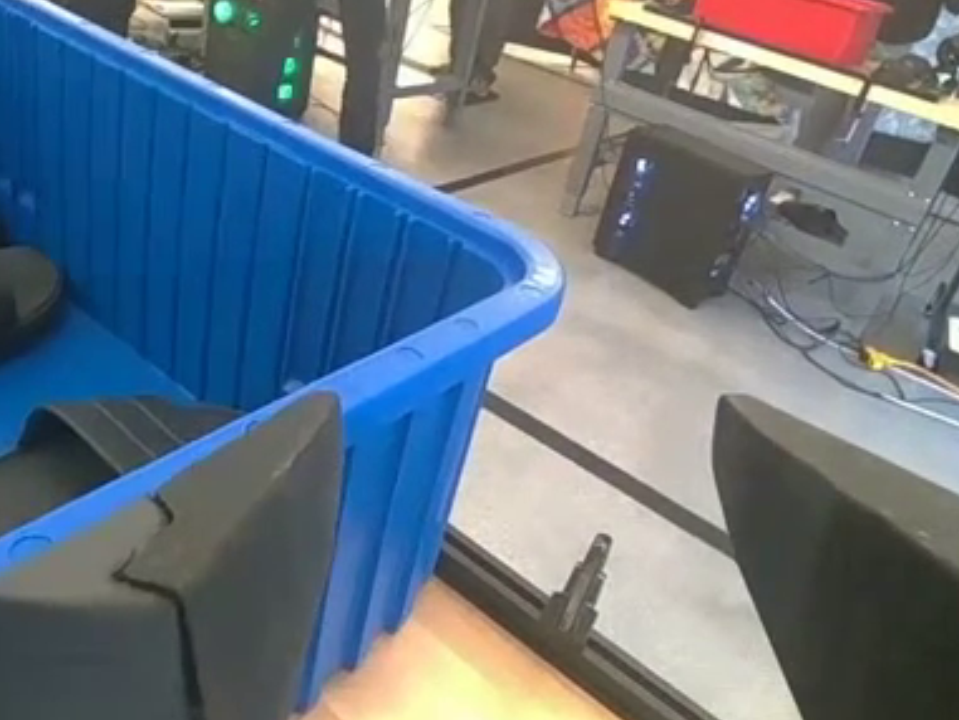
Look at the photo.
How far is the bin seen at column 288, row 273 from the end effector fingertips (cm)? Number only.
35
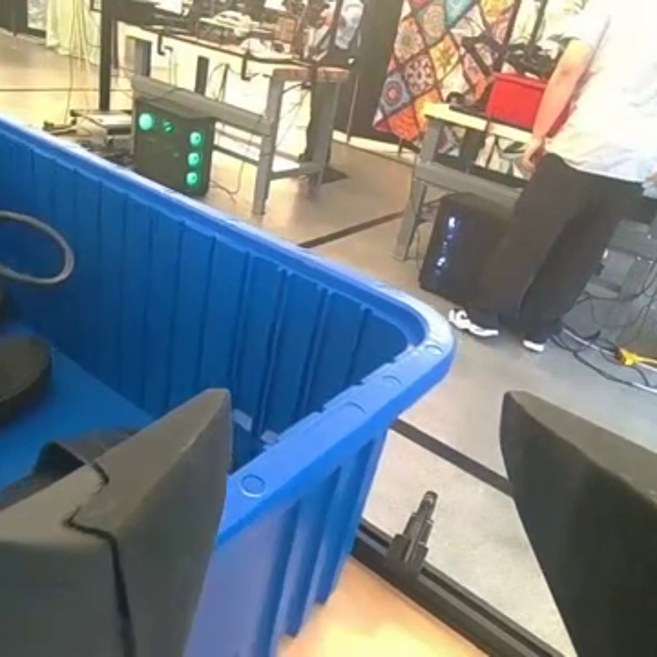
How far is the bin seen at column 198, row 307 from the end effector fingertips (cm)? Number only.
34
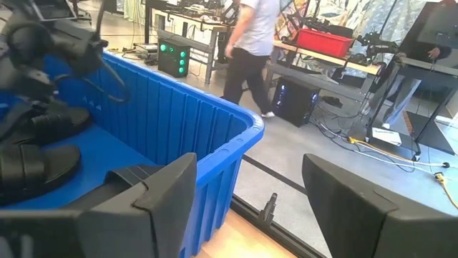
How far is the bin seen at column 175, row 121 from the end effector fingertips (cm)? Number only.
36
